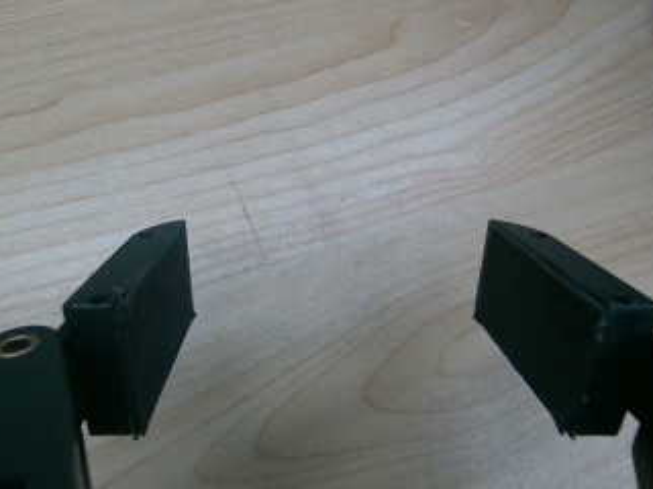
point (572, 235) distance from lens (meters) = 0.14
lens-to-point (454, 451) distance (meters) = 0.11
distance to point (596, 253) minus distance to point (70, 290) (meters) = 0.02
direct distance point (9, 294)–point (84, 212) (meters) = 0.03
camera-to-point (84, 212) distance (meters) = 0.13
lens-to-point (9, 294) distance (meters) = 0.12
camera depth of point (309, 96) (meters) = 0.16
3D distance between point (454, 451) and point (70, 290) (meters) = 0.11
